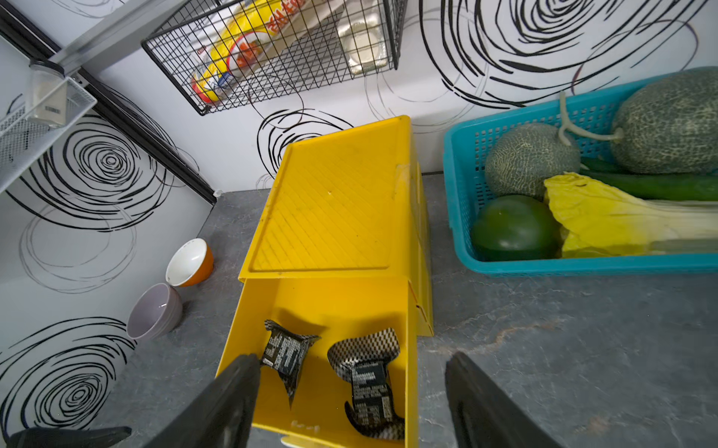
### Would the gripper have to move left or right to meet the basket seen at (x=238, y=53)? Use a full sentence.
Relative to the end effector, the basket seen at (x=238, y=53) falls on the left.

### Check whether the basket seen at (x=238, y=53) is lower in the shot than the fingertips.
No.

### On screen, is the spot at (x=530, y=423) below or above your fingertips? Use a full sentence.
The spot at (x=530, y=423) appears below the fingertips in the frame.

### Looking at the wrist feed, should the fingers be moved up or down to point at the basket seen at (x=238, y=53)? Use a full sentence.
Seen from the hand camera, aiming at the basket seen at (x=238, y=53) calls for a shift up.

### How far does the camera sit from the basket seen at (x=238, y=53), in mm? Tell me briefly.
The basket seen at (x=238, y=53) sits 258mm from the camera.

